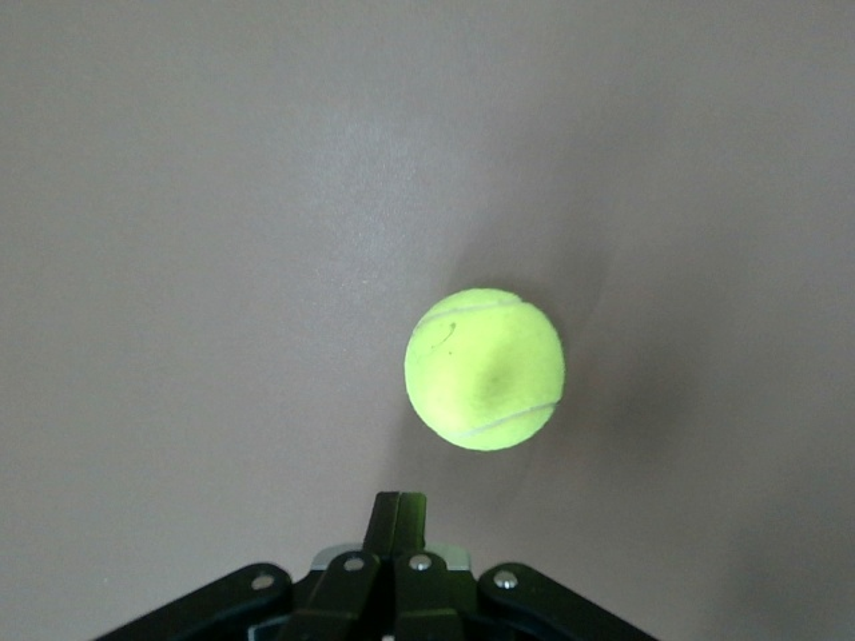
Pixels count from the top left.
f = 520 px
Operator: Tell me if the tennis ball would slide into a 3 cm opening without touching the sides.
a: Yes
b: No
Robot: b
